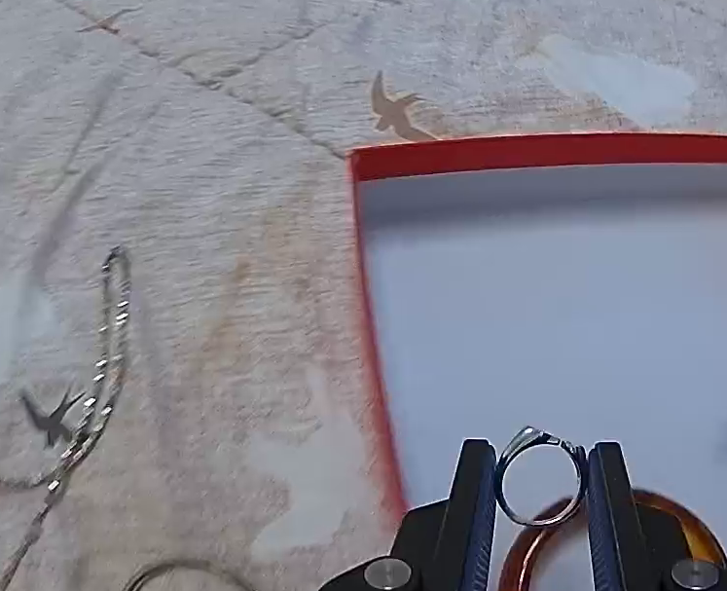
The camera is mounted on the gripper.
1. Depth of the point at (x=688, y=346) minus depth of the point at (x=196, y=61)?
-116 millimeters
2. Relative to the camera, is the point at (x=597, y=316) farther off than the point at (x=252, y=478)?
Yes
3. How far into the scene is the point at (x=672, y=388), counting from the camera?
197 millimeters
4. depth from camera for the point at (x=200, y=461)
188 millimeters
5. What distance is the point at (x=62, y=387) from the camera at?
203 millimeters
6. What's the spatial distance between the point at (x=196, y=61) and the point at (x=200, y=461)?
232 millimeters
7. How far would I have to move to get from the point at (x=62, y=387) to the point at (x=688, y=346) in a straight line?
240 millimeters
